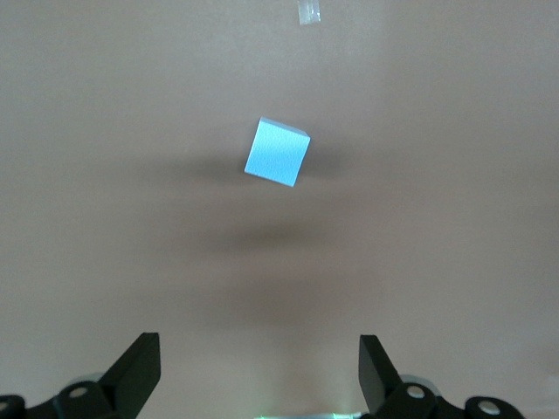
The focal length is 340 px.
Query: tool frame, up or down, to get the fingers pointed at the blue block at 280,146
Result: up
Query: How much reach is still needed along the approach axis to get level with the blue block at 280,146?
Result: 236 millimeters
